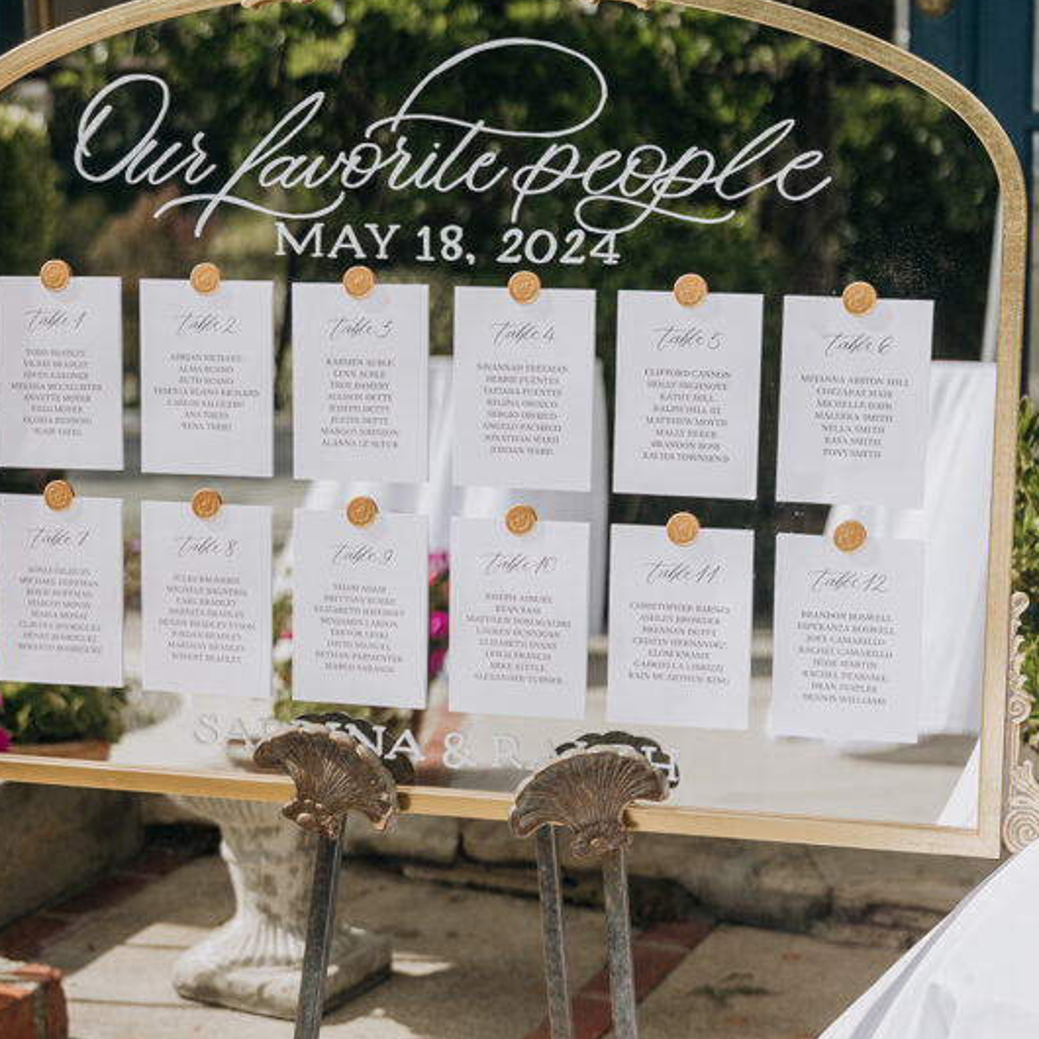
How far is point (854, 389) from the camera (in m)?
2.111
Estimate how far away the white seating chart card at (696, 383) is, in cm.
213.7
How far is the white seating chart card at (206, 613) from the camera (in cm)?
230.1
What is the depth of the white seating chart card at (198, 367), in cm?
227.0
